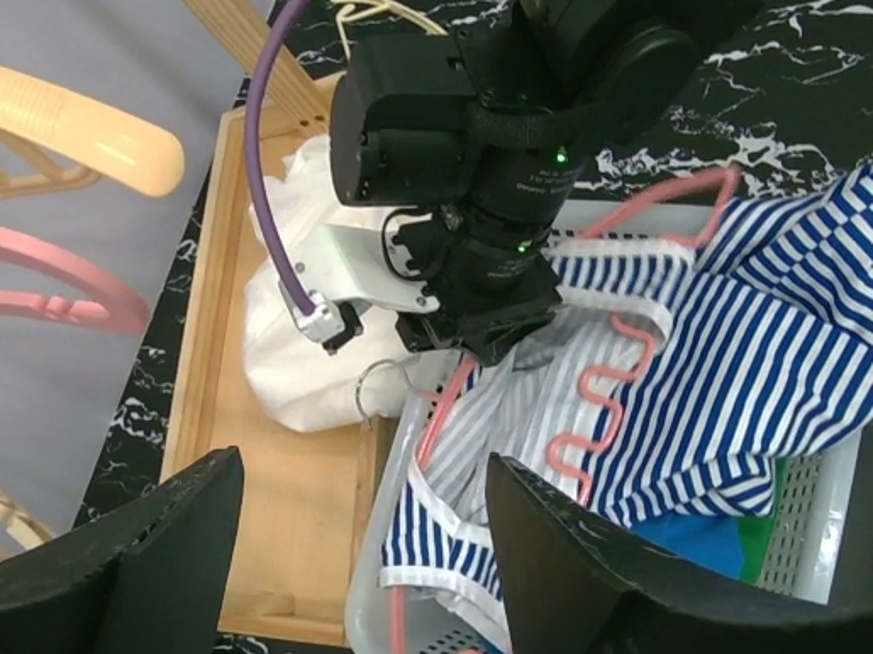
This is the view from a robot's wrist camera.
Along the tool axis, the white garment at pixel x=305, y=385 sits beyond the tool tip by 29.3 centimeters.
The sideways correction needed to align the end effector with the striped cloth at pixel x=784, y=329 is 23.0 centimeters right.
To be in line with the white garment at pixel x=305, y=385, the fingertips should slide 5.7 centimeters left.
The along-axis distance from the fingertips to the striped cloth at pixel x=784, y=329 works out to 17.7 centimeters.
